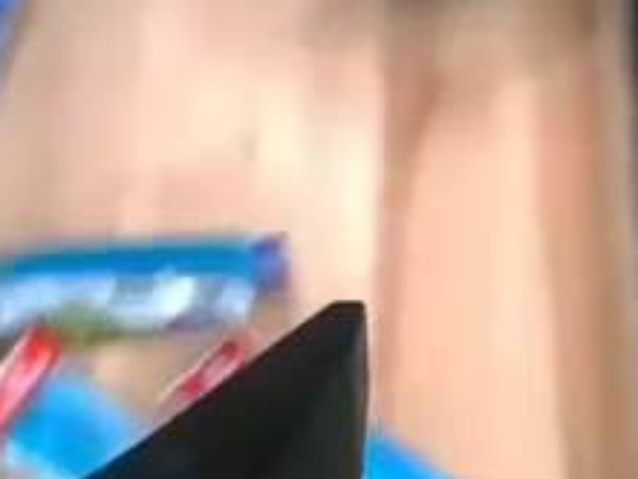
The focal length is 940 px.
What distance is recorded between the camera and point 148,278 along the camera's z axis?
309mm

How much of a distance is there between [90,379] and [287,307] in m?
0.07

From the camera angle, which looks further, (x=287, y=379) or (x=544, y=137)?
(x=544, y=137)

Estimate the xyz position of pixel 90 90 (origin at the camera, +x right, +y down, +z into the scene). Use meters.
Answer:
(-0.082, -0.055, 0.356)

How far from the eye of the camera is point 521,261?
33.0cm

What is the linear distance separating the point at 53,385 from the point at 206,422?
24.2cm

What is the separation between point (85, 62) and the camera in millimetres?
360

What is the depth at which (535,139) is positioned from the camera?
0.35 m

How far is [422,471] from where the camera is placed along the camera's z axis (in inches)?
11.14

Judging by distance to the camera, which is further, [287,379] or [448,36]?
[448,36]

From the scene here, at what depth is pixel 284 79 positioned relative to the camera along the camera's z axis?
1.174ft

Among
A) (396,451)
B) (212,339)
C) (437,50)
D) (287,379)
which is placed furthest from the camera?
(437,50)

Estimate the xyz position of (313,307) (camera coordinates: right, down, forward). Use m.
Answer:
(-0.001, 0.023, 0.325)

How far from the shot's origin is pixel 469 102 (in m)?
0.35

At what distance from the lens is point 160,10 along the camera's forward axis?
36.8 centimetres

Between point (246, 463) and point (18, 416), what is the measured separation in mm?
249

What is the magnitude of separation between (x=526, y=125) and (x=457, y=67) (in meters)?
0.04

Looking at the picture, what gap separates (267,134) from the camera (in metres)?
0.35

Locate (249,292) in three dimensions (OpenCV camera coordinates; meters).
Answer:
(-0.021, 0.017, 0.308)

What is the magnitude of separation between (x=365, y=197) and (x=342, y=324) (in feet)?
0.80

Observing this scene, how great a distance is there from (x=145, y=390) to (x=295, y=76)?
12.7cm

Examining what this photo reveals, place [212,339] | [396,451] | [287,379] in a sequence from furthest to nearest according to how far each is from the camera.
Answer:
[212,339], [396,451], [287,379]

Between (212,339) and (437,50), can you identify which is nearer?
(212,339)
